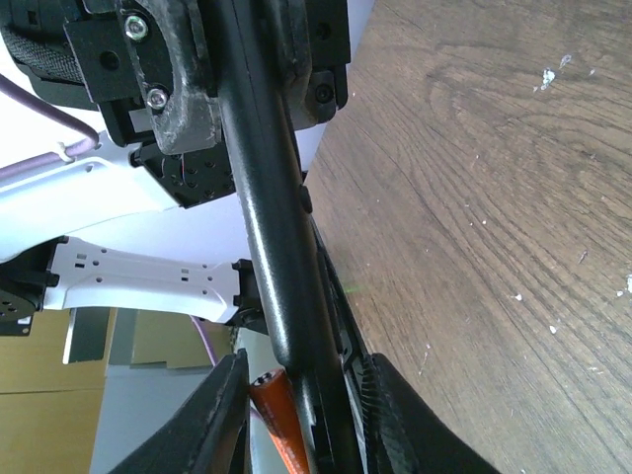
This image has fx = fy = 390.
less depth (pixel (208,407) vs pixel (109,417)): pixel (208,407)
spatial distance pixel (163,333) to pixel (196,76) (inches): 143.2
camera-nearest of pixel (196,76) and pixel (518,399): pixel (196,76)
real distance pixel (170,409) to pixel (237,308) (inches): 122.4
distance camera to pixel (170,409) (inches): 121.0
